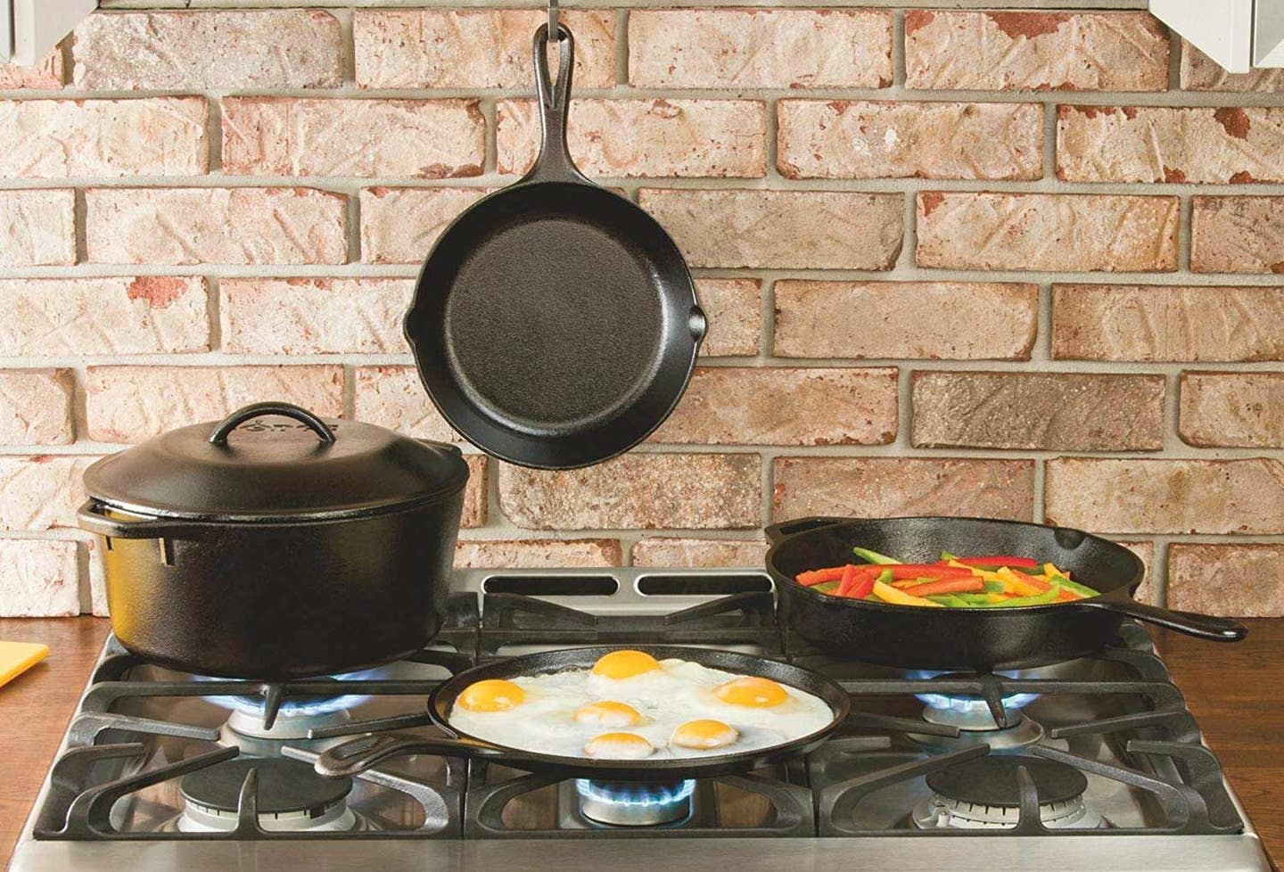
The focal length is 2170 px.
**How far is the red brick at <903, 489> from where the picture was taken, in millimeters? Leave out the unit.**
1761

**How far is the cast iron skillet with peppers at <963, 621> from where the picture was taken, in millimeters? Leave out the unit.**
1404

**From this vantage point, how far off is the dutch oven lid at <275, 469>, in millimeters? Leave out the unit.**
1387

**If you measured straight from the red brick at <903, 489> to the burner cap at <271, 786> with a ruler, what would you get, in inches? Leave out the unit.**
26

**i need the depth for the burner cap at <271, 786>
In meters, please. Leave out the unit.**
1.30

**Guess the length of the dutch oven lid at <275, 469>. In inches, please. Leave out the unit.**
10

